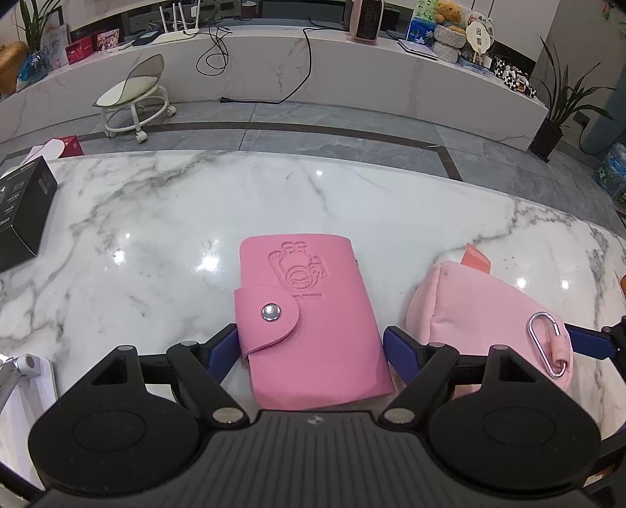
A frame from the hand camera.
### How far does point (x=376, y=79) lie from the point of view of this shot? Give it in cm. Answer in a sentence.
The depth is 101.1 cm.

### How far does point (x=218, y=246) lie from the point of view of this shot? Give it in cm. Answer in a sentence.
The depth is 19.7 cm.

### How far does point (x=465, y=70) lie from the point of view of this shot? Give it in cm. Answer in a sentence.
The depth is 94.5 cm.

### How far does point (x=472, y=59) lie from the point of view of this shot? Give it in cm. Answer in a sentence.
The depth is 95.5 cm.

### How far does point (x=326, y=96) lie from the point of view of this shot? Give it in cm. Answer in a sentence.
The depth is 109.2 cm.

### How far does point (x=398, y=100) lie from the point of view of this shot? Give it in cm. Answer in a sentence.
The depth is 108.7 cm.

